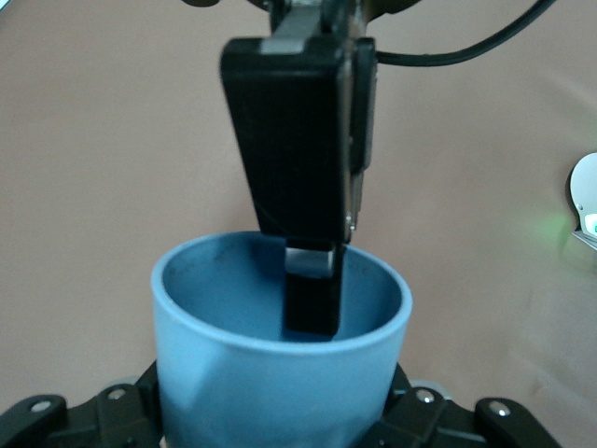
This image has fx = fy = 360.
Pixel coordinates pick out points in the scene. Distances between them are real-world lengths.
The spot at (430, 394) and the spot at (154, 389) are 8.7 centimetres apart.
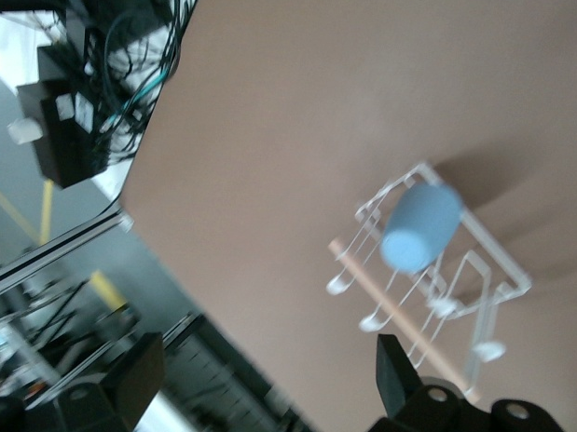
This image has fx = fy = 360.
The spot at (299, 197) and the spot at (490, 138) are 31.0 centimetres apart.
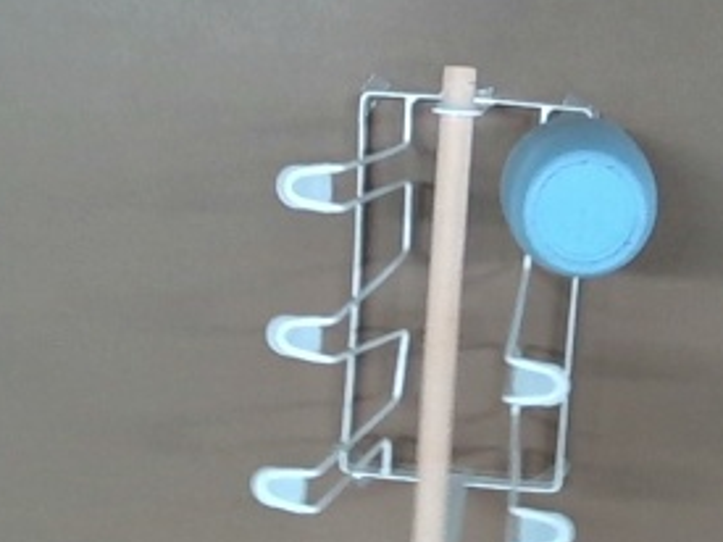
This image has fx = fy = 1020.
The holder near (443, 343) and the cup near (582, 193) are 8.5 centimetres apart.
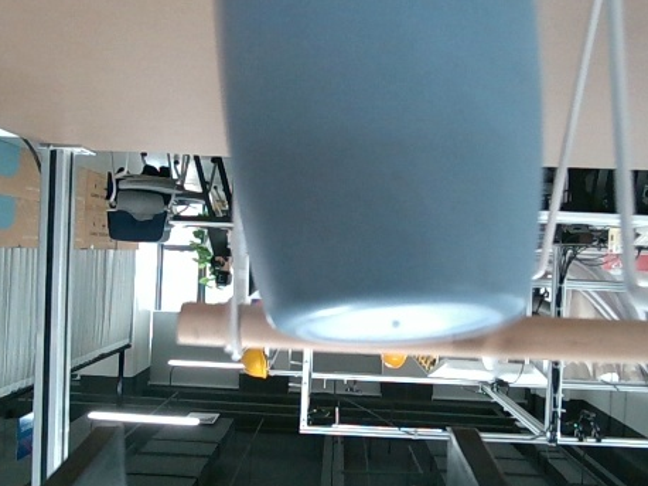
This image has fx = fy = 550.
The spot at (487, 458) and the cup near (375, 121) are 8.9 centimetres apart.
